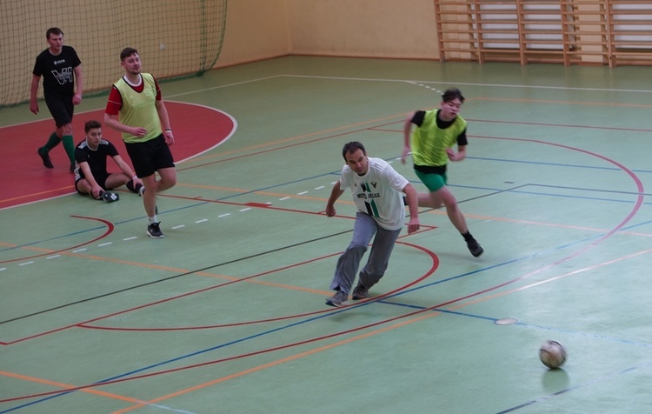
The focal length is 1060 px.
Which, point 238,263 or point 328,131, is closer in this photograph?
point 238,263

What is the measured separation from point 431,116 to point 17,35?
50.4 feet

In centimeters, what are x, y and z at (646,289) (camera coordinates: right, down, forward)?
(257, 66, 852)

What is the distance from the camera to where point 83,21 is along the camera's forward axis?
2408cm

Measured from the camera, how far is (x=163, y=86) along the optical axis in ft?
80.3

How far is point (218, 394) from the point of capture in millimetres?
7270

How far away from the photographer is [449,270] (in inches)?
378

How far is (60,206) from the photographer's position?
1392cm

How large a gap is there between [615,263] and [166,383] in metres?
4.10

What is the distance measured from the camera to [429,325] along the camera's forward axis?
8.20m

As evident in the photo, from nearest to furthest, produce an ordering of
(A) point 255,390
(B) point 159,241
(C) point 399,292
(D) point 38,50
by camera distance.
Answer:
1. (A) point 255,390
2. (C) point 399,292
3. (B) point 159,241
4. (D) point 38,50

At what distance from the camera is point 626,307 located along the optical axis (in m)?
8.16

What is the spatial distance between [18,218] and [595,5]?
12.9 metres

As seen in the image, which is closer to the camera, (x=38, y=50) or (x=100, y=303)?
(x=100, y=303)

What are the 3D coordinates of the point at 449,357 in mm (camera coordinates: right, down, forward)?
(872, 1056, 7496)

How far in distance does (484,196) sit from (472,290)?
3.39m

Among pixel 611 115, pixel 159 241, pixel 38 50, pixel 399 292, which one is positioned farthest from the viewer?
pixel 38 50

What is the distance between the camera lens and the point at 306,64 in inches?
1016

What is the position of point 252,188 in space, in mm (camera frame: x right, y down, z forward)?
(-961, -244, 13922)

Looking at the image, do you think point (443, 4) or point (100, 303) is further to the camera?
point (443, 4)

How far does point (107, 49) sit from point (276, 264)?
50.3 ft

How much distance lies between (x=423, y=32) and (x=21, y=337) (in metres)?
17.0

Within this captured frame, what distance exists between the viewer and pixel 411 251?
33.9 feet
